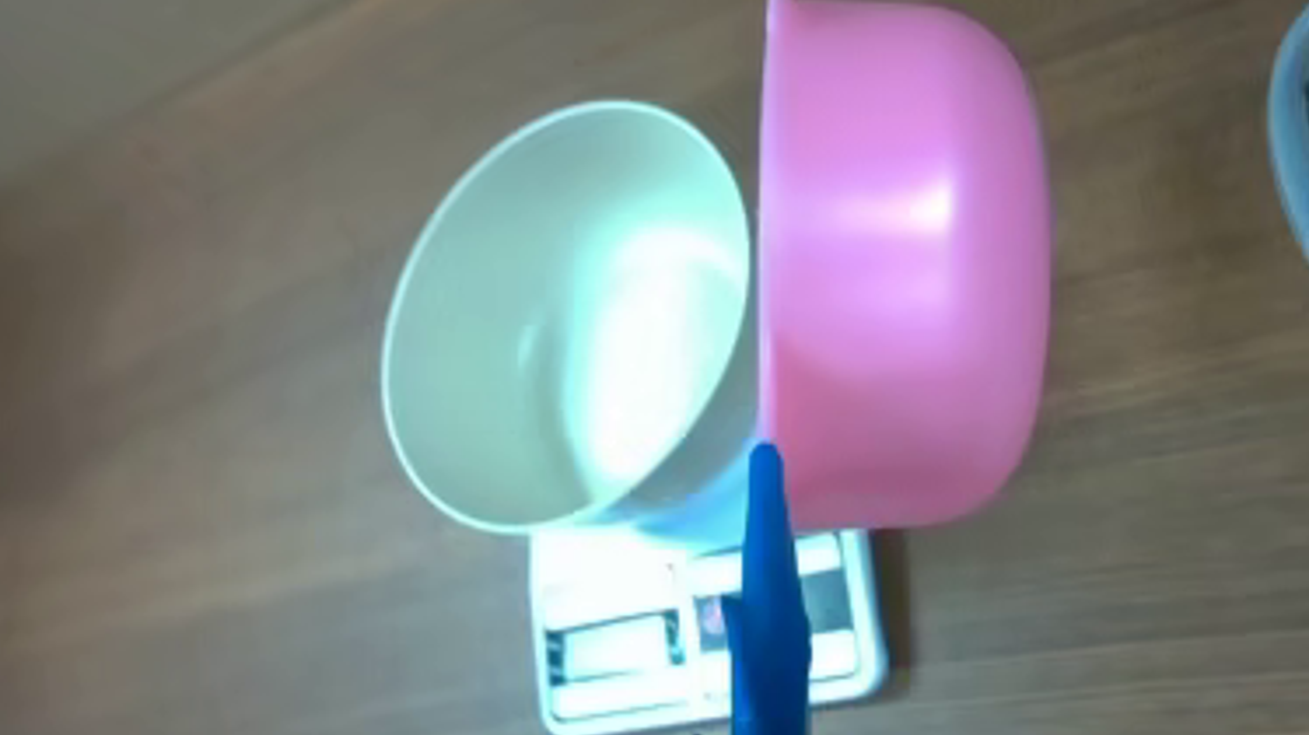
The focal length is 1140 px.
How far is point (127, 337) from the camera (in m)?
0.74
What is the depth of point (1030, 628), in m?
0.40
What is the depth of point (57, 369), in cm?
76.7
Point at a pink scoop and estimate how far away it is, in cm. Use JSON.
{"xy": [904, 162], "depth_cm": 14.0}
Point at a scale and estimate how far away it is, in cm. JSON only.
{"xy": [631, 593], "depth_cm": 46.0}
